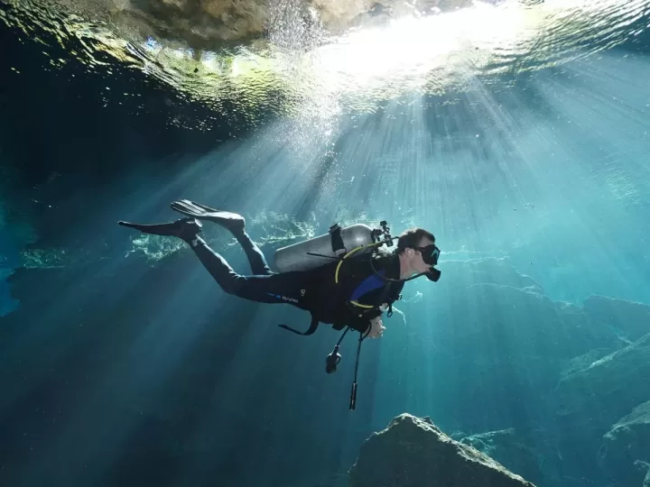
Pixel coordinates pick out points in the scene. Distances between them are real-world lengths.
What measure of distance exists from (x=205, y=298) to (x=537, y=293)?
30.9m

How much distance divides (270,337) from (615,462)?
62.4ft

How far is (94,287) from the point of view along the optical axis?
2125 centimetres

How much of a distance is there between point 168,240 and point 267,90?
13117mm

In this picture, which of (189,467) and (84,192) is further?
(189,467)

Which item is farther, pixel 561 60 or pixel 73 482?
pixel 73 482

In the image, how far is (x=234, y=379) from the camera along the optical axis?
61.2ft

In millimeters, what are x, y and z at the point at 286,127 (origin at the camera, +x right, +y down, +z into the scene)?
(-1181, -3571, 11117)

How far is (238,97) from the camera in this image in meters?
9.16

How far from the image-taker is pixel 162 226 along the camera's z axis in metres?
5.42

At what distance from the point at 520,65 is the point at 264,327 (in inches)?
642

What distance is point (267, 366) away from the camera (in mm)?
19375

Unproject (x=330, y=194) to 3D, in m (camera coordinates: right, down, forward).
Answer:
(0.29, -2.45, 17.98)

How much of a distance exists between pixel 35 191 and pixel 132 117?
212 inches

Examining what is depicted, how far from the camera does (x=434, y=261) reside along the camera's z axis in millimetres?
4383

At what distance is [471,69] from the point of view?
10.1 meters

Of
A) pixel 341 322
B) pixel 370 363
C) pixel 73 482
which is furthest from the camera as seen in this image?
pixel 370 363

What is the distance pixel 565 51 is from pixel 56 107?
13317 mm

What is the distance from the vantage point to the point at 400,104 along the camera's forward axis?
1132cm

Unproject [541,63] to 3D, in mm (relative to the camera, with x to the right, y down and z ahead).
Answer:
(6346, -5286, 10602)

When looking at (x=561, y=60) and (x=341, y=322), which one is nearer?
(x=341, y=322)

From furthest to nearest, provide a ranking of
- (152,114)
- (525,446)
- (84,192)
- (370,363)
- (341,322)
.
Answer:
(370,363) > (525,446) > (84,192) > (152,114) > (341,322)

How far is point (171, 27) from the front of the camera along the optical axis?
563cm
